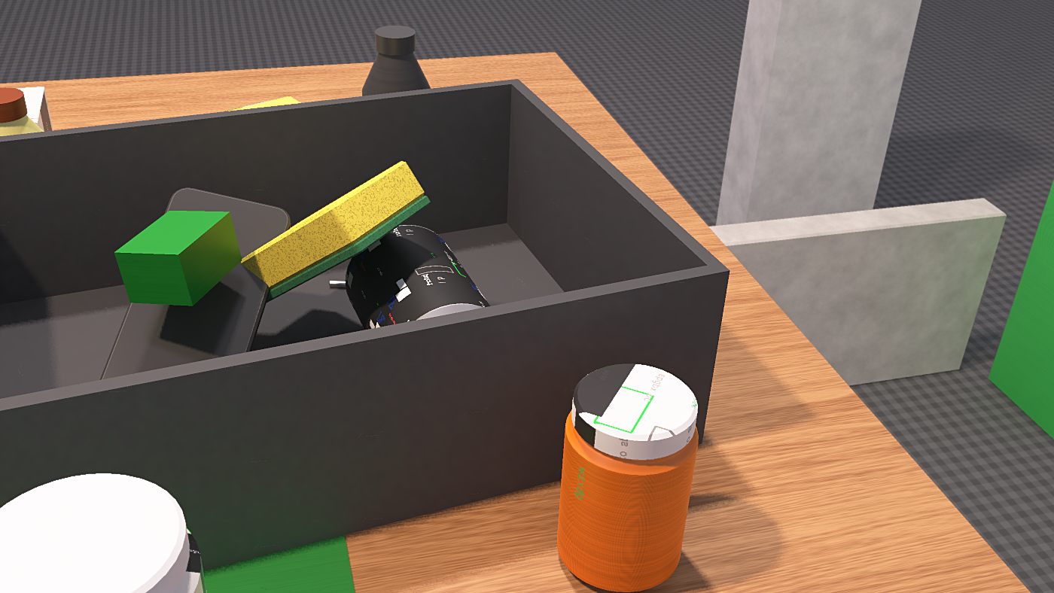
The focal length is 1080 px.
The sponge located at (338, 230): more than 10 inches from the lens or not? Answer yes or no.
yes
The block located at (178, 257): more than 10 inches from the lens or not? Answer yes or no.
yes
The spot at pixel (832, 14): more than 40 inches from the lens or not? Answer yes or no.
yes
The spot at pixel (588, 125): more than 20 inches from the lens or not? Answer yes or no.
yes
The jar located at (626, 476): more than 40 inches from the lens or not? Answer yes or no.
no
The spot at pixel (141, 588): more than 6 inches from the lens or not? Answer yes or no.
yes
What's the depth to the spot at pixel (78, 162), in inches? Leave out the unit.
27.8
